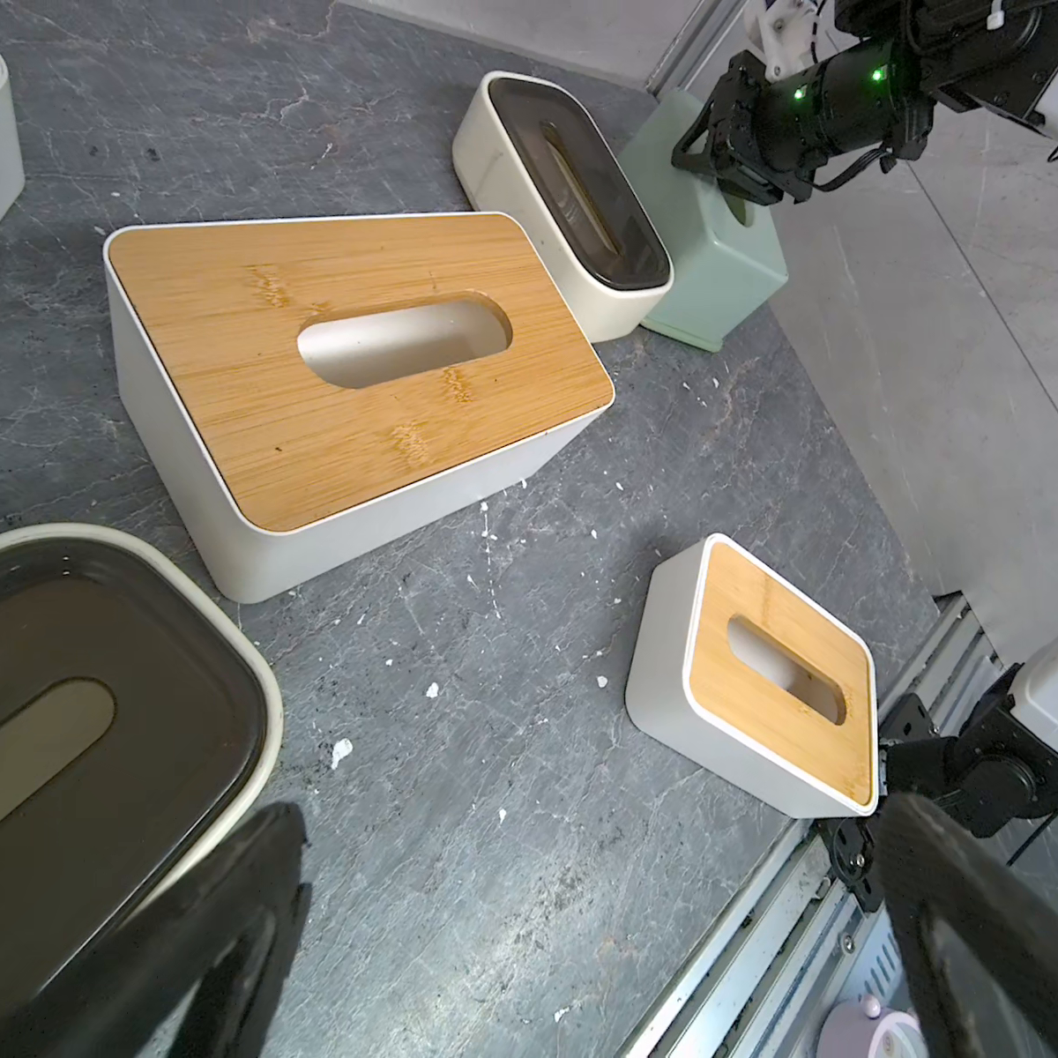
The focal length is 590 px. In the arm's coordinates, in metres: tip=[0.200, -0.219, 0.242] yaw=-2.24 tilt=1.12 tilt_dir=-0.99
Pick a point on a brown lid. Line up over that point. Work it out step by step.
Brown lid: pixel (312, 443)
Spot straight below the gripper: (311, 877)
Offset right in the image ~ -0.051 m
Offset up in the image ~ 0.137 m
Image right, in the arm's axes = (cos(yaw), sin(yaw)) = (cos(-2.24), sin(-2.24)) = (-0.620, -0.784)
Image up, in the arm's axes = (-sin(yaw), cos(yaw)) = (0.784, -0.620)
Move = offset right * image right + offset up * image up = -0.051 * (-0.620, -0.784) + 0.137 * (0.784, -0.620) = (0.139, -0.045) m
Target = tip + move = (0.200, -0.219) + (0.139, -0.045) = (0.339, -0.264) m
Distance to move = sqrt(0.139**2 + (-0.045)**2) = 0.146 m
Lined up to begin with (within 0.02 m)? 0.146 >= 0.02, so no
